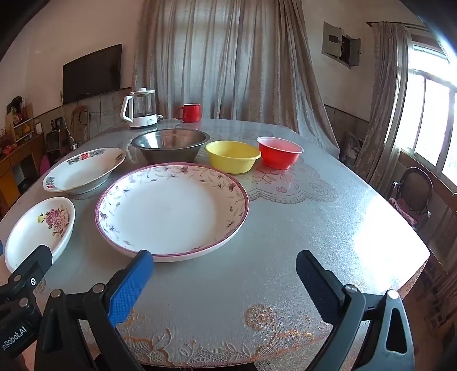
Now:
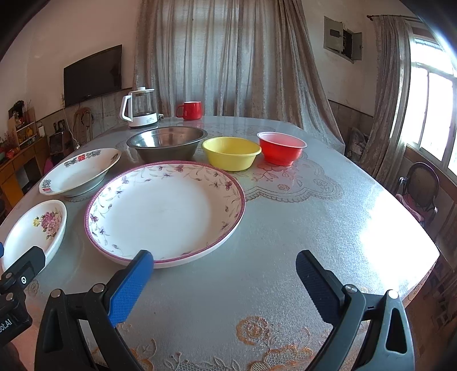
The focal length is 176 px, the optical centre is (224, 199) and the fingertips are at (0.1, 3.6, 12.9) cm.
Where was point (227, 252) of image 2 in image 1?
[233, 246]
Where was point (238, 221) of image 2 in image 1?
[243, 220]
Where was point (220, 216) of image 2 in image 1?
[225, 215]
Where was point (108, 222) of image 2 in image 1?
[118, 219]
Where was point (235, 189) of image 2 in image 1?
[239, 191]
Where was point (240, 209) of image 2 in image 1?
[244, 209]
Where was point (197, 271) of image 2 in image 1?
[207, 264]
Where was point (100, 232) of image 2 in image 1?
[111, 228]
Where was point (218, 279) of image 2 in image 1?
[226, 271]
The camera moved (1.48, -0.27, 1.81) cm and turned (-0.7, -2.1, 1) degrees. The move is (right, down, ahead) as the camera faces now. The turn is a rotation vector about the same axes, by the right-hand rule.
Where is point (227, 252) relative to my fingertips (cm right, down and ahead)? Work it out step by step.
Same point in image 1: (233, 246)
Lens distortion: small
Corrected for the turn = (233, 246) rotated by (0.7, 2.1, -1) degrees = (240, 244)
Shift in x = 240 - 227 = 13 px
Pixels from centre = 240 - 224 = 16 px
Depth = (focal length * move right - pixels from centre * move ahead) / shift = (176 * 1.48 - 16 * 1.81) / 13 = (260.48 - 28.96) / 13 = 231.52 / 13 = 17.8 cm
Right of the camera = (x - centre x) * depth / focal length = (227 - 224) * 17.8 / 176 = 0.3 cm
Down from the camera = (y - centre y) * depth / focal length = (252 - 199) * 17.8 / 176 = 5.4 cm
From the fingertips = (right, down, depth) - fingertips = (0.3, 5.4, 17.8) - (0.1, 3.6, 12.9) = (0.2, 1.8, 4.9) cm
Between the fingers? no
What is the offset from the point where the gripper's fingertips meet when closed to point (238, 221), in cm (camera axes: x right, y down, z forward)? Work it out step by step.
Same point in image 1: (243, 220)
Lens distortion: small
Corrected for the turn = (243, 220) rotated by (0.7, 2.1, -1) degrees = (250, 218)
Shift in x = 250 - 238 = 12 px
Pixels from centre = 250 - 224 = 26 px
Depth = (focal length * move right - pixels from centre * move ahead) / shift = (176 * 1.48 - 26 * 1.81) / 12 = (260.48 - 47.06) / 12 = 213.42 / 12 = 17.8 cm
Right of the camera = (x - centre x) * depth / focal length = (238 - 224) * 17.8 / 176 = 1.4 cm
Down from the camera = (y - centre y) * depth / focal length = (221 - 199) * 17.8 / 176 = 2.2 cm
From the fingertips = (right, down, depth) - fingertips = (1.4, 2.2, 17.8) - (0.1, 3.6, 12.9) = (1.3, -1.4, 4.9) cm
Between the fingers? no
